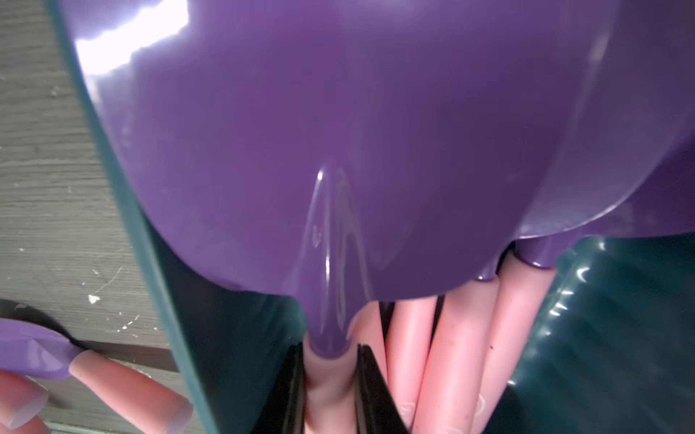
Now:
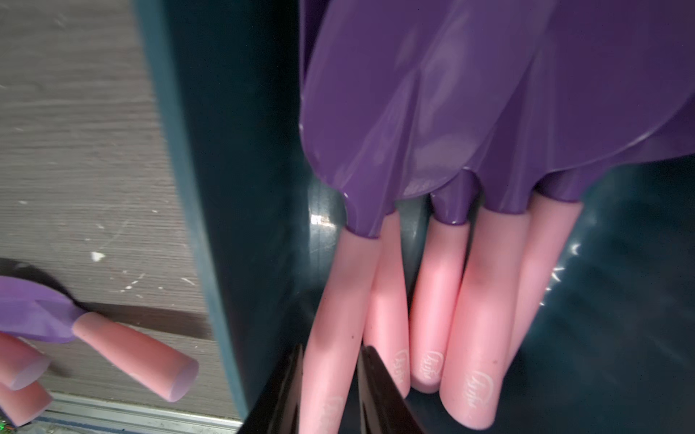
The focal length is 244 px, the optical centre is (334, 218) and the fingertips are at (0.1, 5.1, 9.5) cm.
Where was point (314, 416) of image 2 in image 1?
out of view
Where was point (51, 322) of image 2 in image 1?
[49, 360]
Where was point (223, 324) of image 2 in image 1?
[200, 392]
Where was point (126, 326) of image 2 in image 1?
[122, 364]
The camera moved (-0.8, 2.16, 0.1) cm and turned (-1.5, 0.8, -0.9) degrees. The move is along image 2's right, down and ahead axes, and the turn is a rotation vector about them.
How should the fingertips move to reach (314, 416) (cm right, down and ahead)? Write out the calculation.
Same point in image 1: out of view, so can't triangulate
Estimated depth ≈ 10.0 cm
Right of the camera ≈ -0.8 cm
Down from the camera ≈ 7.6 cm
From the fingertips = (right, down, depth) - fingertips = (-0.8, 7.6, 10.0) - (0.1, 5.1, 9.5) = (-0.9, 2.5, 0.5) cm
Between the fingers? no
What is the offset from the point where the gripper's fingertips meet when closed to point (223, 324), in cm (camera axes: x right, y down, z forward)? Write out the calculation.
Same point in image 1: (200, 392)
Lens distortion: small
Corrected for the turn = (200, 392) rotated by (1.5, -0.8, 0.9) degrees = (195, 382)
Shift in y = 382 - 324 = 58 px
Pixels from centre = 382 - 218 = 164 px
Depth = (focal length × move down - pixels from centre × move ahead) / shift = (244 × 2.16 - 164 × 0.1) / 58 = (527.04 - 16.4) / 58 = 510.64 / 58 = 8.8 cm
Right of the camera ≈ -4.0 cm
Down from the camera ≈ 3.6 cm
From the fingertips = (right, down, depth) - fingertips = (-4.0, 3.6, 8.8) - (0.1, 5.1, 9.5) = (-4.1, -1.5, -0.7) cm
Between the fingers? maybe
